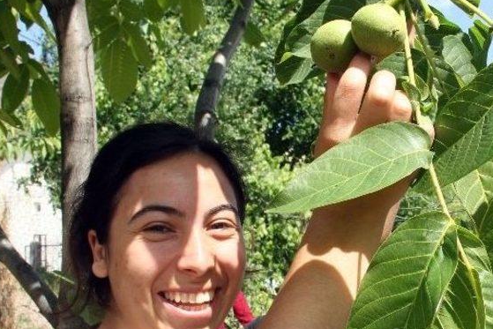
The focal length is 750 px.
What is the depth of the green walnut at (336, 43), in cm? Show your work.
Opposite edges: (333, 20), (333, 73)
Actual size ≈ 6.7 cm
Size in the image = 73 − 20 = 53 px
Distance from the camera = focal length × actual size / size in the image = 750 × 6.7 / 53 = 94.8 cm
